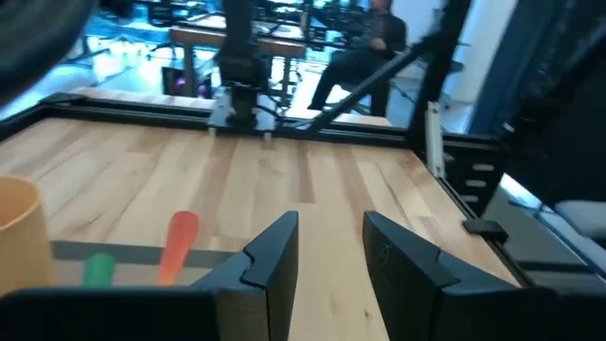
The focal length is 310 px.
<question>If a cover slid in from the right edge of the image, would the orange handle near (184, 222) be hidden after or before the yellow cup near (26, 257)?
[a] after
[b] before</question>
<answer>[b]</answer>
<question>For an arm entering from the left edge of the camera's view, which of the orange handle near (184, 222) or the yellow cup near (26, 257) is first in line?
[a] the yellow cup
[b] the orange handle</question>
<answer>[a]</answer>
